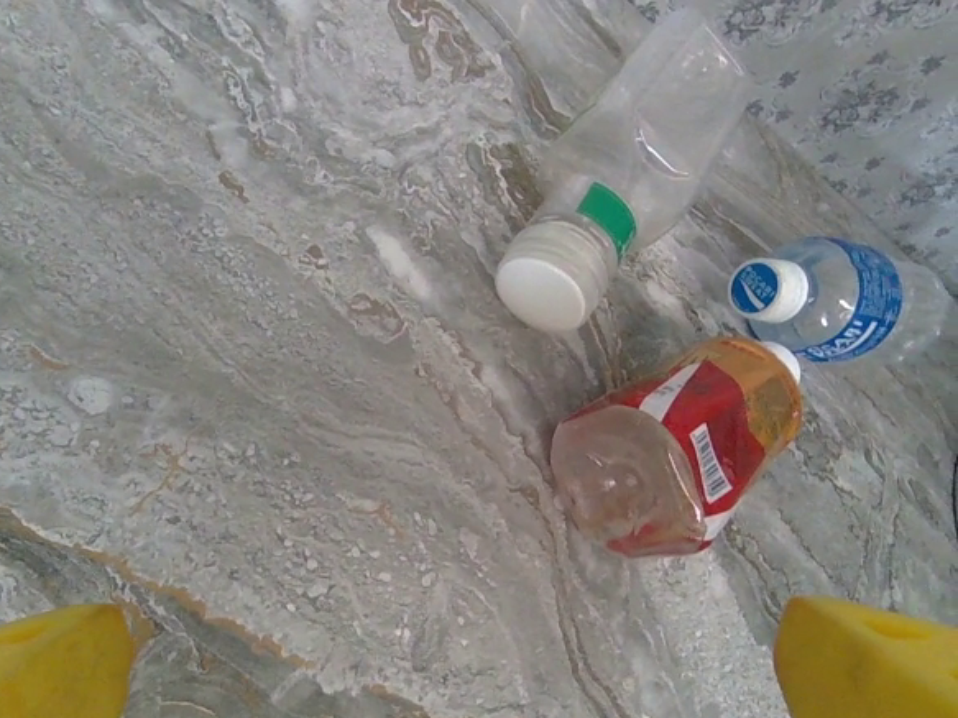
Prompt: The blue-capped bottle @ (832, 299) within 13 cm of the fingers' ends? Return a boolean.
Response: false

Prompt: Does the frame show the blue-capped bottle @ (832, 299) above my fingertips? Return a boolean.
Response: true

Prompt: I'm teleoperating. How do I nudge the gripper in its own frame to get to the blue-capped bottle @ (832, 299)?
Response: 18.8 cm to the right; 2.1 cm down; 23.6 cm forward

